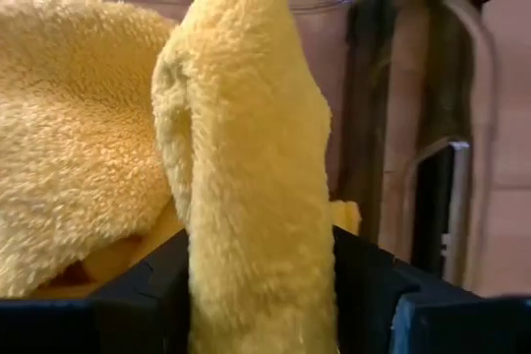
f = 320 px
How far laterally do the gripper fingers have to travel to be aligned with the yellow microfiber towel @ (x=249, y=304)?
0.6 cm left.
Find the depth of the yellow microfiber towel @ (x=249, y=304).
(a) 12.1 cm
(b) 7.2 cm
b
